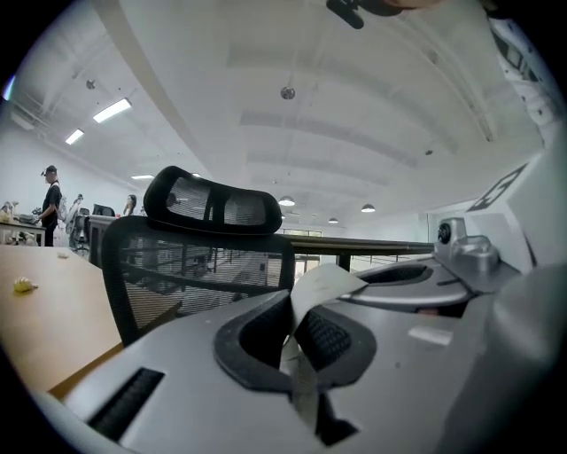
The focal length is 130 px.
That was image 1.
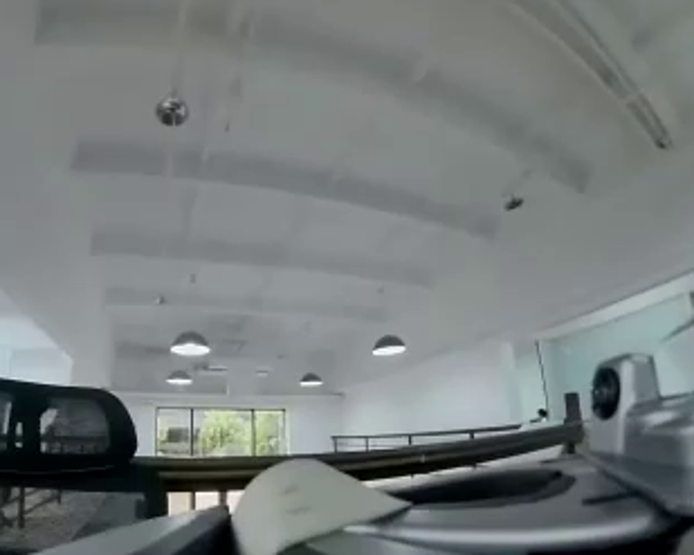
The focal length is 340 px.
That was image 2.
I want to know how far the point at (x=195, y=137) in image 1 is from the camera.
1.44 metres
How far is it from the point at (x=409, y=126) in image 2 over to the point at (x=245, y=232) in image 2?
2.34 metres
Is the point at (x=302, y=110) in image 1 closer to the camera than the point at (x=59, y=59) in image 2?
no
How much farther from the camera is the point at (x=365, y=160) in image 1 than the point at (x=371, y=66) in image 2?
0.91 metres
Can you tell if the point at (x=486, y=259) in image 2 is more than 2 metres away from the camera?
yes
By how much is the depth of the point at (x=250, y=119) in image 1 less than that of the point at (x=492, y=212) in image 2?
2.29 metres
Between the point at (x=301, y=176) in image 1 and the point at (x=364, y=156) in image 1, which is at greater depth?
the point at (x=301, y=176) in image 1
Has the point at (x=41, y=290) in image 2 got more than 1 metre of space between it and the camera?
yes
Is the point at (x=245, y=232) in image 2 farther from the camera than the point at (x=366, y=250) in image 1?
yes
